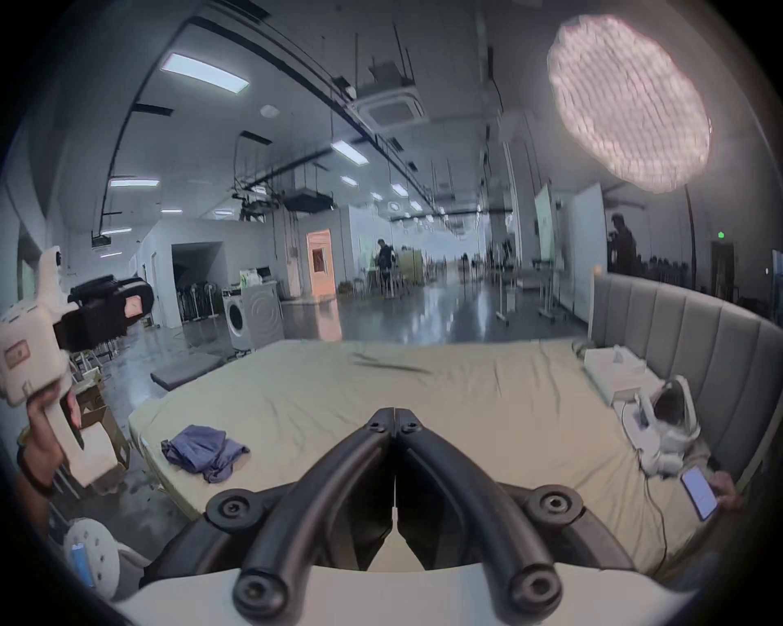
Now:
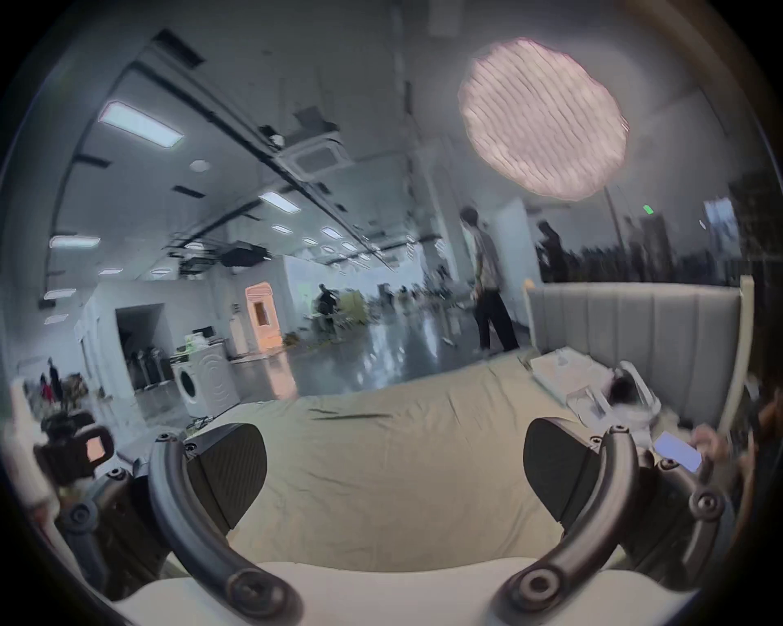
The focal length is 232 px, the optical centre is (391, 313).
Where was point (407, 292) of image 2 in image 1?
[468, 260]
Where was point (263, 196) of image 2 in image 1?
[334, 145]
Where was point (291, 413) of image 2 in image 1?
[331, 354]
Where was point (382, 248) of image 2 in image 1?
[449, 213]
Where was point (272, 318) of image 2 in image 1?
[329, 266]
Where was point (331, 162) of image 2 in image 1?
[407, 116]
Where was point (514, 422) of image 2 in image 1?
[556, 407]
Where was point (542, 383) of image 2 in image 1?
[591, 376]
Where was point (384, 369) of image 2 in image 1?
[431, 332]
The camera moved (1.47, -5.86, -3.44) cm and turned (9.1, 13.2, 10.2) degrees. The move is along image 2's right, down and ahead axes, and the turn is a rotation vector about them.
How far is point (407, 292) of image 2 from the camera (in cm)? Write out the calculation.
In image 1: (468, 260)
Lens distortion: small
Corrected for the turn = (468, 260) rotated by (-9.1, -13.2, -10.2) degrees = (404, 292)
Shift in x = 404 − 407 = -3 px, too small to triangulate
Depth by eye ≈ 715.1 cm
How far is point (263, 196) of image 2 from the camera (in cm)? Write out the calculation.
In image 1: (334, 145)
Lens distortion: too large to triangulate
Depth by eye ≈ 372.8 cm
